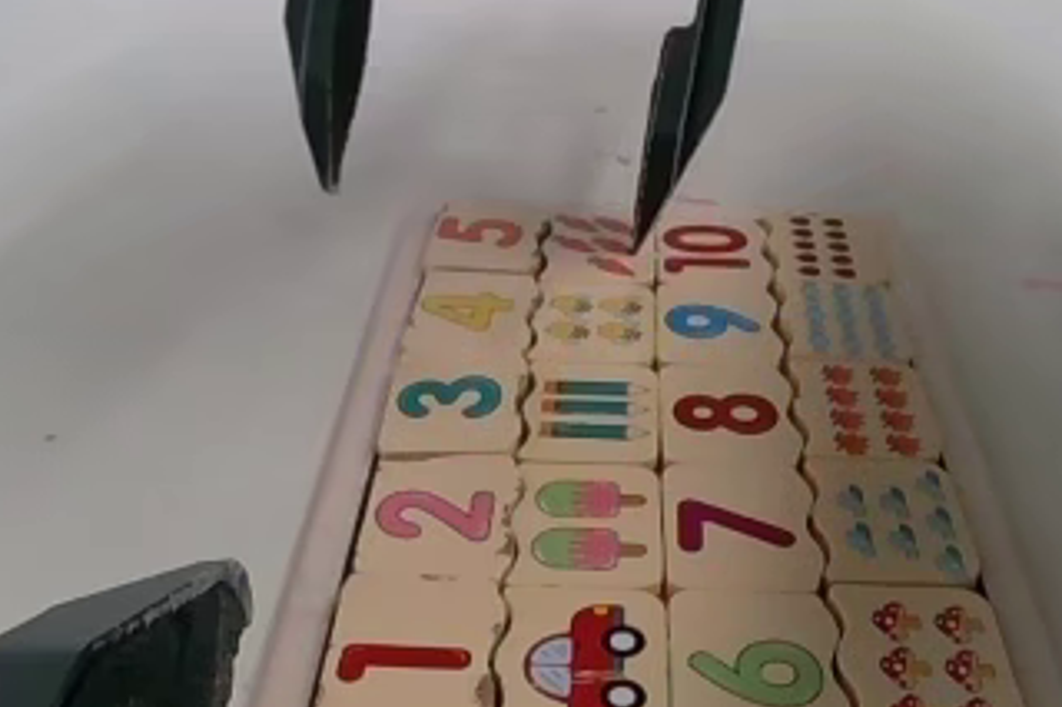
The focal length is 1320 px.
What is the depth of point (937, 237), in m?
0.350
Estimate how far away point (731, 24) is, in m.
0.318
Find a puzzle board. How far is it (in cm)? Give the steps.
Location: (658, 549)
Edge pixels: (312, 504), (1008, 527)
Apparent size = √((1008 - 312)² + (527 - 504)²) = 696 px
True size ≈ 13.2 cm
Distance from the camera = focal length · true size / apparent size = 1320 · 13.2 / 696 = 25.0 cm
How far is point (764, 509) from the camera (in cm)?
24.8
